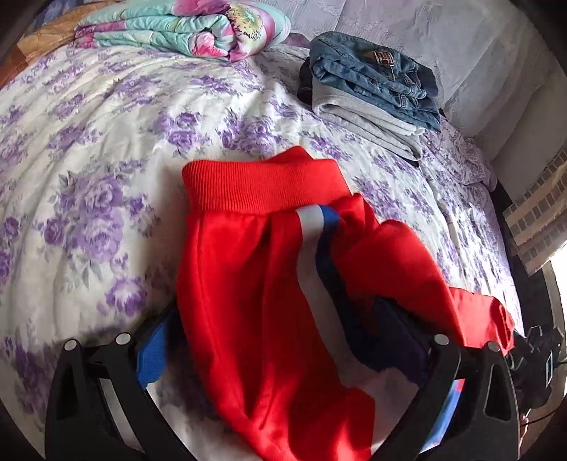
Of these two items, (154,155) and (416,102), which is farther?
(416,102)

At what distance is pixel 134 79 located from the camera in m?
0.153

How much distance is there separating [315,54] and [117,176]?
29.9 cm

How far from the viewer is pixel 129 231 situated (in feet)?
0.277

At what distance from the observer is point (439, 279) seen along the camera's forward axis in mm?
81

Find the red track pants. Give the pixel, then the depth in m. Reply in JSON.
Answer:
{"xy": [255, 283], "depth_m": 0.106}

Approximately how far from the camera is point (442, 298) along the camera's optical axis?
0.248 feet

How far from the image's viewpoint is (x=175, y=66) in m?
0.196

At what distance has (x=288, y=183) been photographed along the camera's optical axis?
0.124m

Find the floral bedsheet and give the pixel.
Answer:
(88, 149)

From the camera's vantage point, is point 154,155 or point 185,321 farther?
point 154,155

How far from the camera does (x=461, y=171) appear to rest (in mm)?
557

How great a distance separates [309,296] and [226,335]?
5.5 cm

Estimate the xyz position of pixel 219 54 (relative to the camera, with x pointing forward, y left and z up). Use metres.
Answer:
(0.239, 0.093, 0.270)

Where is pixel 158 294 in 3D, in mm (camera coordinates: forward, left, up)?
(86, 56, -28)

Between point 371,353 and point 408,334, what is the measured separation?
38mm

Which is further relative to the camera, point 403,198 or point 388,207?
point 403,198

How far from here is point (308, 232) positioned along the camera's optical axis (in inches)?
4.70

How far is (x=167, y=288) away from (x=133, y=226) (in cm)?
3.4

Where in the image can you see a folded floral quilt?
[184,32]
